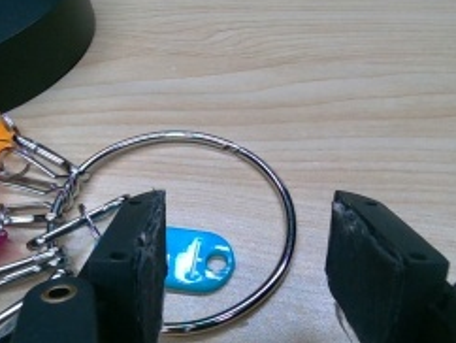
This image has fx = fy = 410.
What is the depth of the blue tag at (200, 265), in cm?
14.3
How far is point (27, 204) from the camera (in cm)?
15.7
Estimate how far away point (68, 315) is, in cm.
6.2
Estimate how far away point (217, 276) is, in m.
0.13
